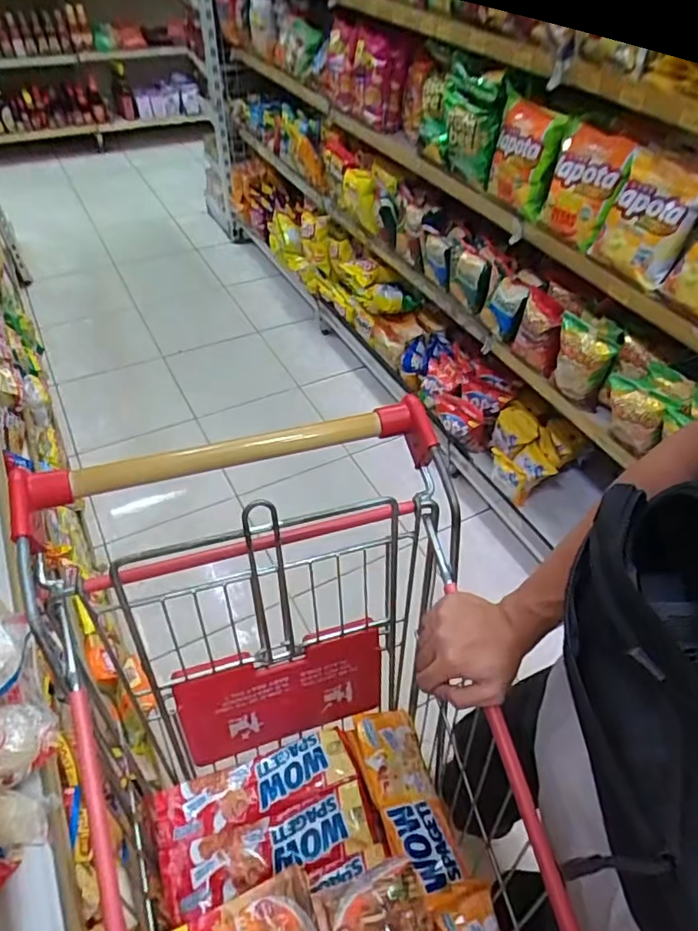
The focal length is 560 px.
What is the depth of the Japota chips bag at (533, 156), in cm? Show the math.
Opposite edges: (542, 105), (509, 208)
Real size: about 23.3 cm
Size in the image = sqrt((542 - 509)^2 + (208 - 105)^2) = 108 px
Distance = focal length * real size / size in the image = 560 * 23.3 / 108 = 120.8 cm
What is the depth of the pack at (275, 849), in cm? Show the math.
Opposite edges: (163, 896), (373, 821)
Real size: about 26.8 cm
Size in the image = sqrt((373 - 163)^2 + (896 - 821)^2) = 223 px
Distance = focal length * real size / size in the image = 560 * 26.8 / 223 = 67.3 cm
